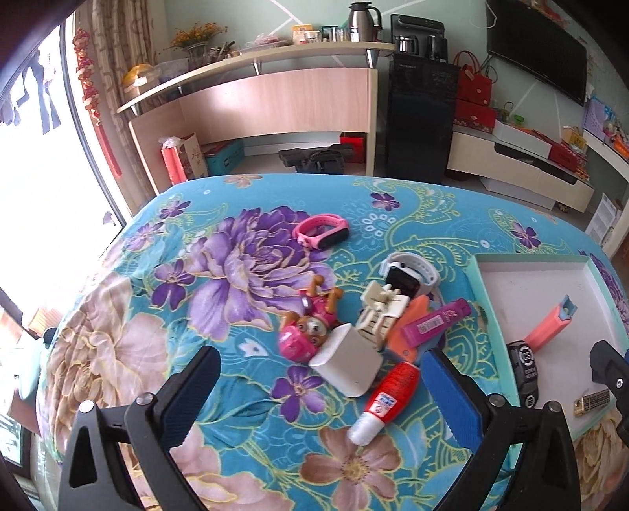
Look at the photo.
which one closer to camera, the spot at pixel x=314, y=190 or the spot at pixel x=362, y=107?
The spot at pixel x=314, y=190
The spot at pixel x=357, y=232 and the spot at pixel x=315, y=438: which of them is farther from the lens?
The spot at pixel x=357, y=232
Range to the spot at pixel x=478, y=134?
About 92.0 cm
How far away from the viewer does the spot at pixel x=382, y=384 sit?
About 17.1 cm
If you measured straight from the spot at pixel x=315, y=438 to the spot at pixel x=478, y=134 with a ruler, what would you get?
About 145.8 cm
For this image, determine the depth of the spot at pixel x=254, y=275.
About 26.2 cm
